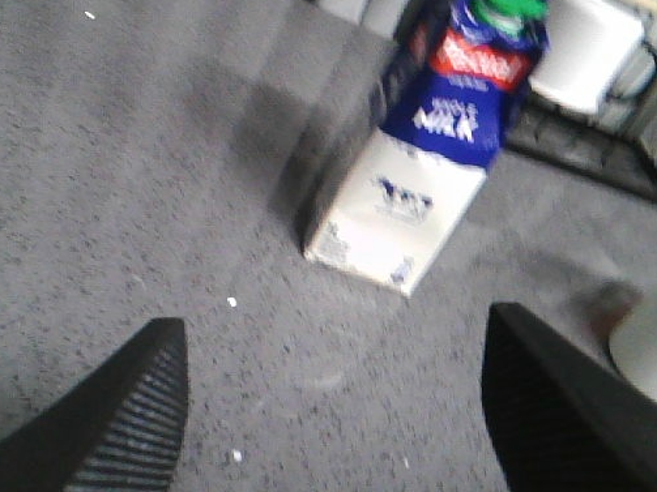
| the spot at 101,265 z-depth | 34.6 centimeters |
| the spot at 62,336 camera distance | 30.9 centimeters |
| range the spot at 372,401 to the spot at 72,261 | 17.3 centimeters |
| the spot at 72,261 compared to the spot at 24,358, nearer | the spot at 24,358 |
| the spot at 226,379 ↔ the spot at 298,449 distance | 4.8 centimeters |
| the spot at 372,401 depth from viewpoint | 34.8 centimeters |
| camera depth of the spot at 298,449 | 31.2 centimeters |
